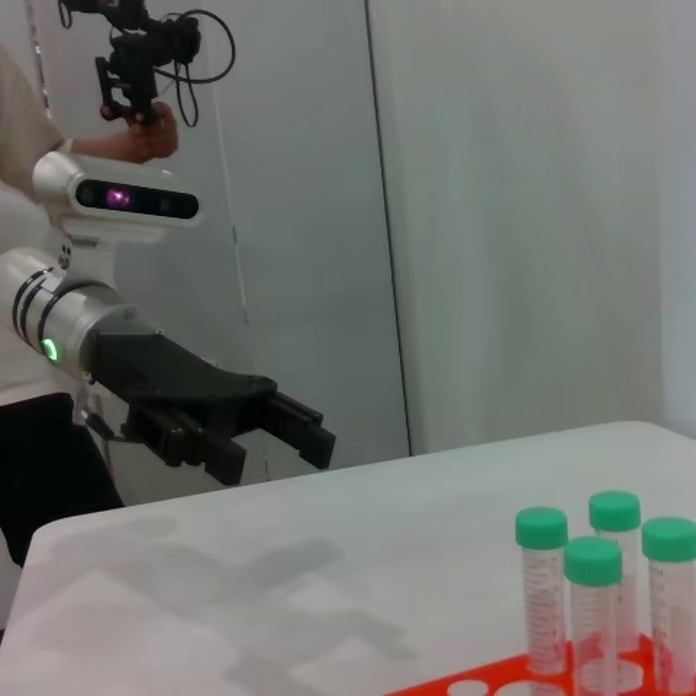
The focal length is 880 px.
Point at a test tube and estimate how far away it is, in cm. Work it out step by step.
Pixel: (669, 537)
Endpoints: (650, 606), (695, 606)
Span in pixels = 695 - 650 = 45 px
Physical span ≈ 1.7 cm
Distance from the camera = focal length · physical span / span in pixels = 880 · 1.7 / 45 = 33.2 cm
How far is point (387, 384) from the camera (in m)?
2.152
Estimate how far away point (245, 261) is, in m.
2.022
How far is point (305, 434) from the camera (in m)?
0.500
